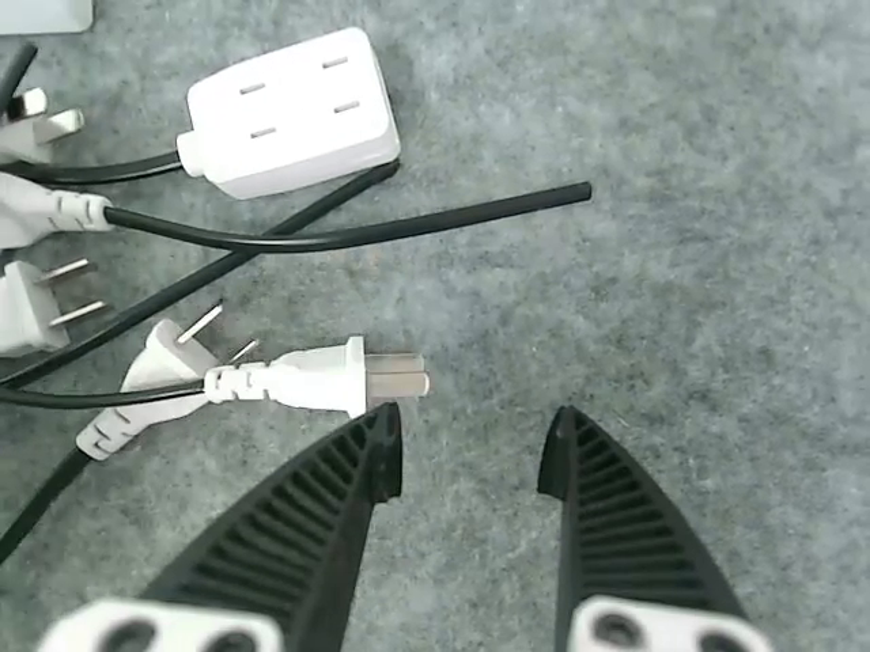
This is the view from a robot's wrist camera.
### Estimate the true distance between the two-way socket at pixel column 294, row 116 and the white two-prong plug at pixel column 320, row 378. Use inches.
About 2.6 inches.

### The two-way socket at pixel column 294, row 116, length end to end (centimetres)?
About 5.8 centimetres.

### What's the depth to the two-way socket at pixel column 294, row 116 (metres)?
About 0.153 metres.

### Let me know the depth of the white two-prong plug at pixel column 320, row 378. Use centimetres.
About 14.9 centimetres.

